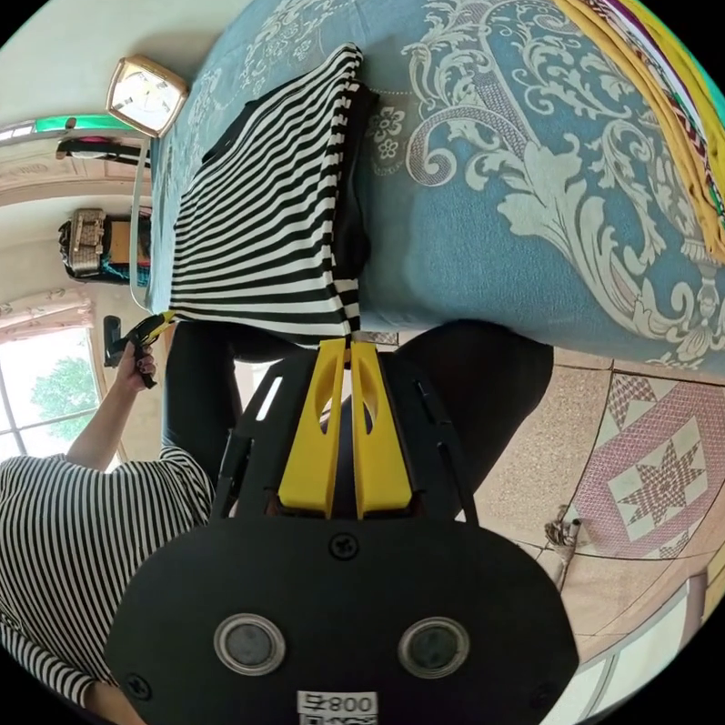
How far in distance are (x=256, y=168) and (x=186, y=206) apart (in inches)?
15.41

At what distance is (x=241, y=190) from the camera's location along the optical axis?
1.150ft

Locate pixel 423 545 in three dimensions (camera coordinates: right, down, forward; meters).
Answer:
(0.014, 0.040, 0.048)

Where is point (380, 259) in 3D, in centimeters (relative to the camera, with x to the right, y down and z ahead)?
(1.8, -9.7, 23.1)

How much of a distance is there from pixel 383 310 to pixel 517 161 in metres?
0.182

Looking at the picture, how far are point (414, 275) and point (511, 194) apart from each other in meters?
0.106

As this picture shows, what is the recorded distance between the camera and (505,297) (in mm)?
176

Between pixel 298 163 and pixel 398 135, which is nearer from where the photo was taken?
pixel 398 135

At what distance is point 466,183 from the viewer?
165mm

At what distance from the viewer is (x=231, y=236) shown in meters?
0.377

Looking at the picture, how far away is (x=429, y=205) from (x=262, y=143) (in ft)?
1.089

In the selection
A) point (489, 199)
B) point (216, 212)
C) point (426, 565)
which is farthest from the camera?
point (216, 212)

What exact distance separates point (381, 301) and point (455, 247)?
89 millimetres

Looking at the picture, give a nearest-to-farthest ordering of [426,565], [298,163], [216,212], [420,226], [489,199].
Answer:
1. [426,565]
2. [489,199]
3. [420,226]
4. [298,163]
5. [216,212]

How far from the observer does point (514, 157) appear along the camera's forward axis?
0.136 meters

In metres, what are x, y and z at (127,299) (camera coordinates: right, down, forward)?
(-3.303, -0.855, 2.582)

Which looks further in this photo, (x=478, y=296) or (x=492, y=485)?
(x=492, y=485)

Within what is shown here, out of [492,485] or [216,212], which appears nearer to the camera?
[216,212]

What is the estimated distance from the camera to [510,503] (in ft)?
2.701

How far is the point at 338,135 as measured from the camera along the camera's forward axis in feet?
0.601

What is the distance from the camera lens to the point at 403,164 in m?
0.195

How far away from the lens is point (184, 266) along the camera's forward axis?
0.527m

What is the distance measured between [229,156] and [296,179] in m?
0.293
